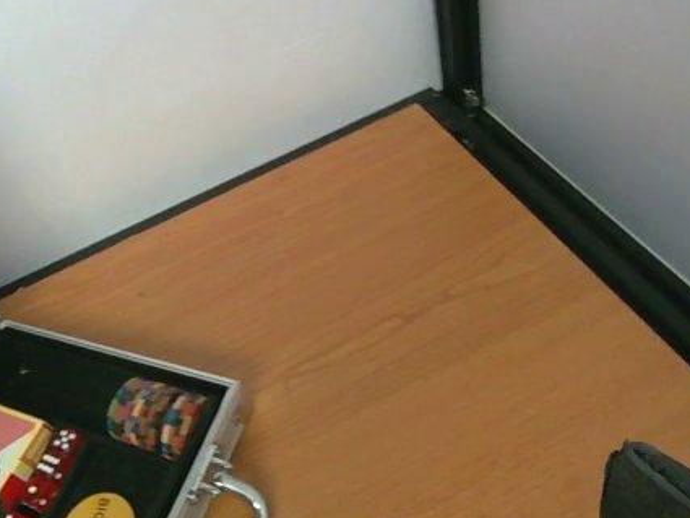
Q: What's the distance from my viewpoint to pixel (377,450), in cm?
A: 36.6 cm
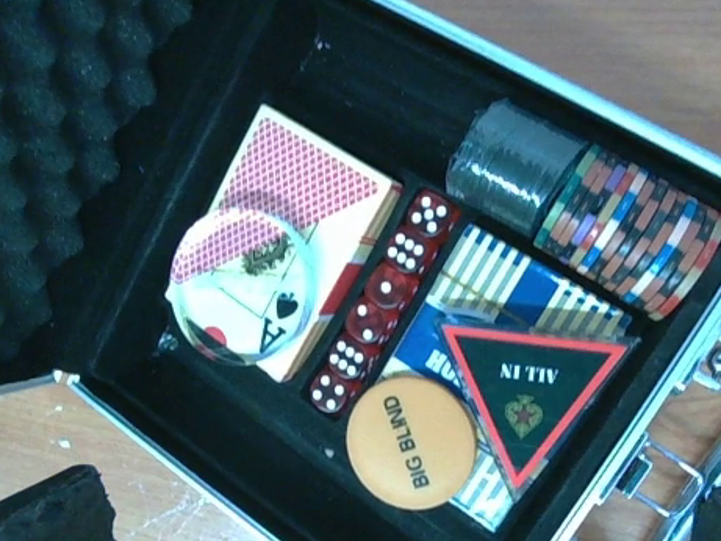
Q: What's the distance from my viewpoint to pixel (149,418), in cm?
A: 26.5 cm
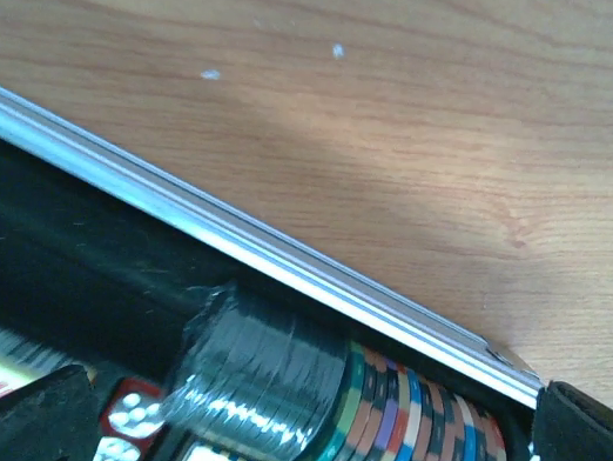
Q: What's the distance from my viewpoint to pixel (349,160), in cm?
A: 13.5 cm
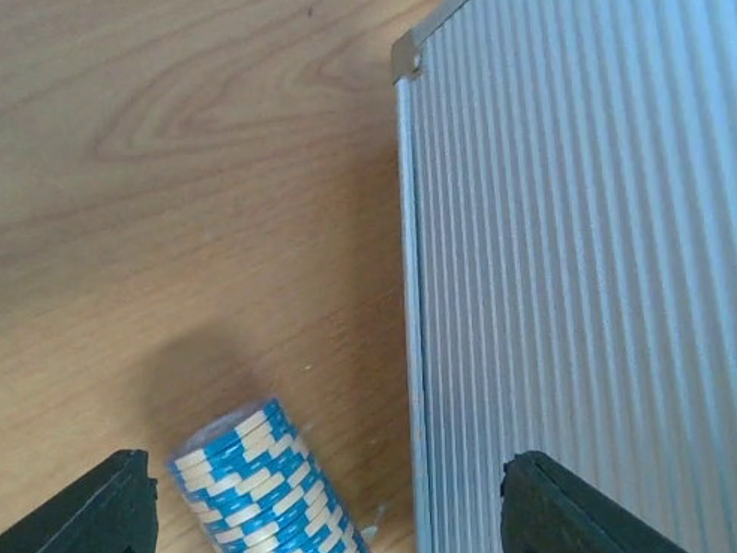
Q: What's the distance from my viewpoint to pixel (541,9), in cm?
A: 15.1 cm
